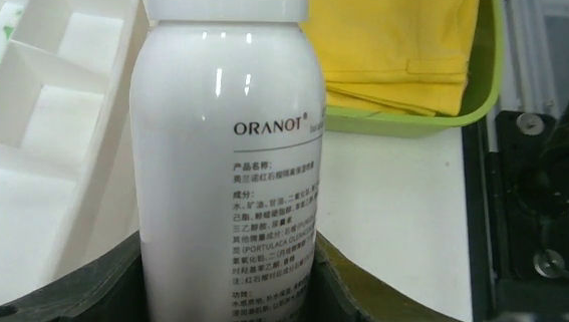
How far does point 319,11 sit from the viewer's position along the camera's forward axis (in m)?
0.46

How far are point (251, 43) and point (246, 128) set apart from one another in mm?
16

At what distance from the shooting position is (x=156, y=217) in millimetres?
93

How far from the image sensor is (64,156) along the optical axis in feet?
0.83

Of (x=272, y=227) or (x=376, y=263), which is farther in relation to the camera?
(x=376, y=263)

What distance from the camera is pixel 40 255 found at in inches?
9.13

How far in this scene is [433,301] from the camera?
0.45 meters

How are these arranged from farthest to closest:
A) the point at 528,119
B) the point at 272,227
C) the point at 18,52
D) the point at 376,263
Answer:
the point at 528,119, the point at 376,263, the point at 18,52, the point at 272,227

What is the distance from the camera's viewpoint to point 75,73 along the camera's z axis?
0.26 meters

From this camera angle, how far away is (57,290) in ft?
0.27

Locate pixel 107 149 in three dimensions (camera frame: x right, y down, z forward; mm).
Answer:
(-108, -7, 258)

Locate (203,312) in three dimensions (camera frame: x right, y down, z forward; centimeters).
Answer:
(-1.8, 3.4, 9.5)

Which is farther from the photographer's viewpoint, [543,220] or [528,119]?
[528,119]

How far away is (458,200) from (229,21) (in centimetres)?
46.4

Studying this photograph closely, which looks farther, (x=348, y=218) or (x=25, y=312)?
(x=348, y=218)

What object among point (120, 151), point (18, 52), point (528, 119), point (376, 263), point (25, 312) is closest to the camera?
point (25, 312)

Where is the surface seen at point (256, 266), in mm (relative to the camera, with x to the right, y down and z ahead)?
(-6, 23, 93)

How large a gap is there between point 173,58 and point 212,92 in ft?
0.04

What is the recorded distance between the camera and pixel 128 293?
96 millimetres

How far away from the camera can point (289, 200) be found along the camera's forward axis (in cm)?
9.3

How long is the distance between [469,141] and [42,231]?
1.511 ft

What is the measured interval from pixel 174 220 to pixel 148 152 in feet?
0.05

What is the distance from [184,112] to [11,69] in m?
0.21
